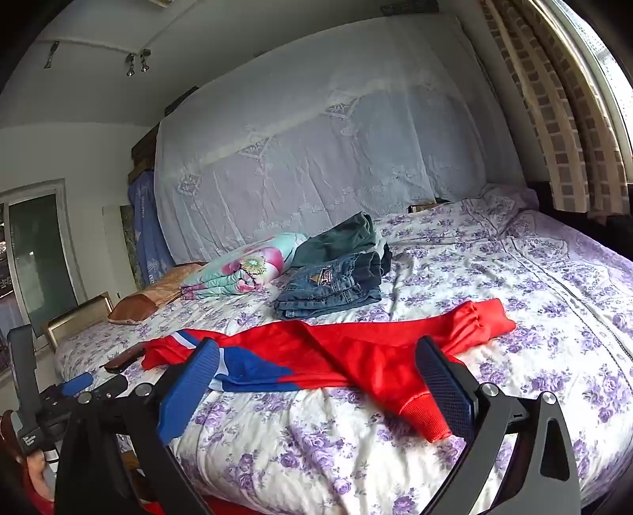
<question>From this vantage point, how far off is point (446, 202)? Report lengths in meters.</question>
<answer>That's 0.829 m.</answer>
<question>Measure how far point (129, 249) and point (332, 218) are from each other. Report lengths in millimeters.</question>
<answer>1680 mm or so.</answer>
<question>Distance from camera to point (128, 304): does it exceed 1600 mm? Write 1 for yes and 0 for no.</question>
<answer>0</answer>
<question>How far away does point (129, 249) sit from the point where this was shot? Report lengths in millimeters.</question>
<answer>1557 mm, roughly.</answer>
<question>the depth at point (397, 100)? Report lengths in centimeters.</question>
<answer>That's 78.3 cm.</answer>
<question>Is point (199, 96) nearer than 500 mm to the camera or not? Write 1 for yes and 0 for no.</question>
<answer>0</answer>
